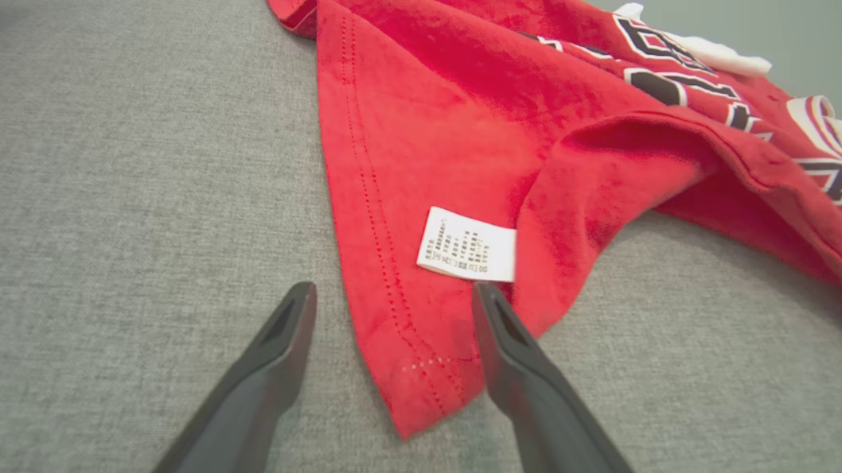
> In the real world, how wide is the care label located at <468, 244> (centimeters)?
3.1 cm.
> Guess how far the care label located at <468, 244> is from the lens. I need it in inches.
5.1 in.
